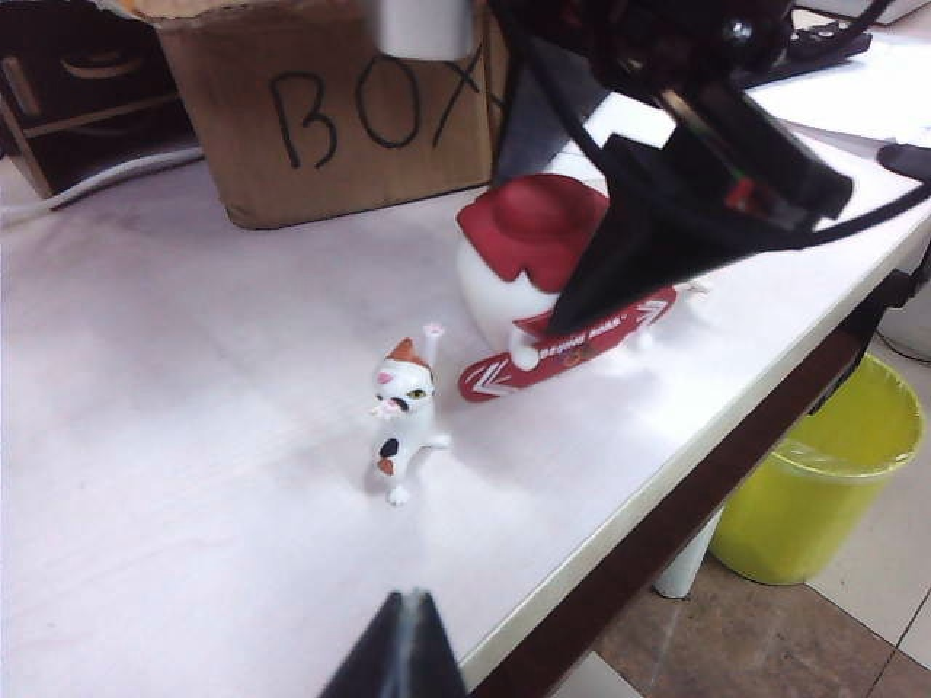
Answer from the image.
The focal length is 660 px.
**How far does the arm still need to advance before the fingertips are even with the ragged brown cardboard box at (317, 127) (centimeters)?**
Approximately 28.0 centimeters.

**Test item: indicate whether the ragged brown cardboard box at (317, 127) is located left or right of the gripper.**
Should be left.

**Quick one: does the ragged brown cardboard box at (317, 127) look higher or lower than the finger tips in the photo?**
The ragged brown cardboard box at (317, 127) is higher in the photo.

